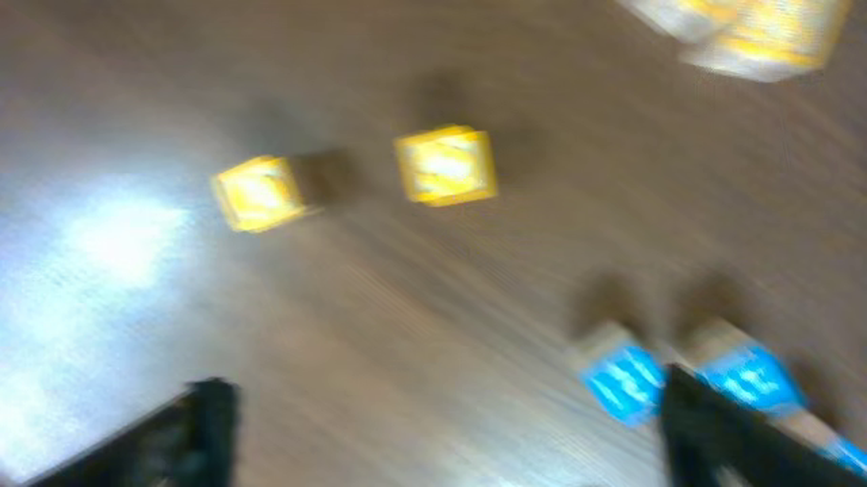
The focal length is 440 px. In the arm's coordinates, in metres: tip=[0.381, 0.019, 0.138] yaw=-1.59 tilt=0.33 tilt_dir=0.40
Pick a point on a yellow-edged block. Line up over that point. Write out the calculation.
Yellow-edged block: at (443, 156)
Spot straight below the gripper: (469, 265)
Error right in the image ≈ -0.012 m
Error up in the image ≈ 0.057 m
Image right, in the arm's axes = (cos(yaw), sin(yaw)) = (cos(-1.59), sin(-1.59)) = (-0.019, -1.000)
Image up, in the arm's axes = (-sin(yaw), cos(yaw)) = (1.000, -0.019)
Move = error right × image right + error up × image up = -0.012 × (-0.019, -1.000) + 0.057 × (1.000, -0.019) = (0.057, 0.011) m
Goal = tip + move = (0.381, 0.019) + (0.057, 0.011) = (0.438, 0.030) m
Distance to move = √(0.057² + 0.011²) = 0.058 m
Already lined up (within 0.02 m)? 0.058 ≥ 0.02, so no
